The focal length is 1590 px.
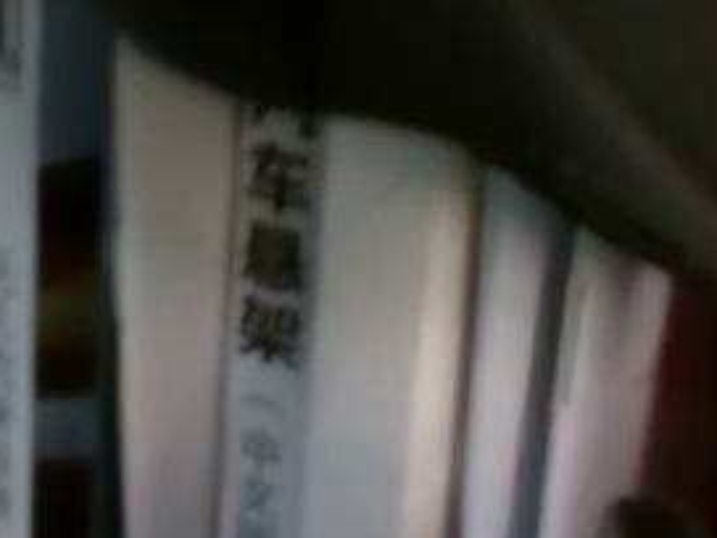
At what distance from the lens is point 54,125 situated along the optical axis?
0.200 m

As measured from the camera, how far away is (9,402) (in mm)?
225

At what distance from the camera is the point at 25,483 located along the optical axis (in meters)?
0.229

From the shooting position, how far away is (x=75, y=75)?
0.198 m

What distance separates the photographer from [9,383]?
224 mm
